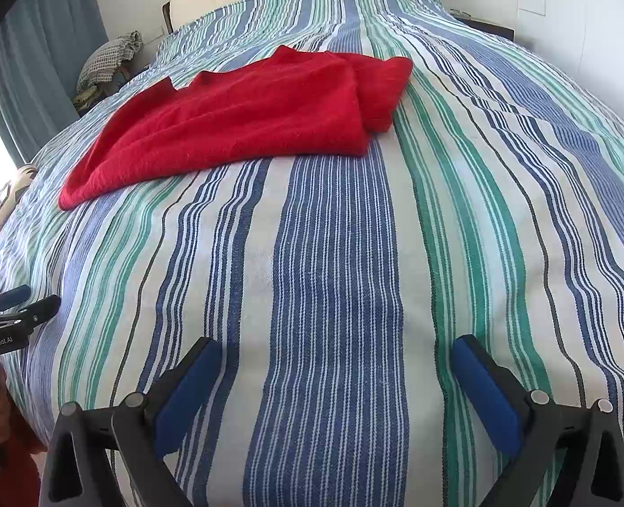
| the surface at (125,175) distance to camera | 185 mm |
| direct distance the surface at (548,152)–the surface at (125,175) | 322 mm |
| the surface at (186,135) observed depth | 189 mm |
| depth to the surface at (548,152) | 127 mm |
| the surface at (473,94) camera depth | 189 mm |
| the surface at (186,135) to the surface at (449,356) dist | 224 mm |
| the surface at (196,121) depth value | 191 mm |
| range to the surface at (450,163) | 138 mm |
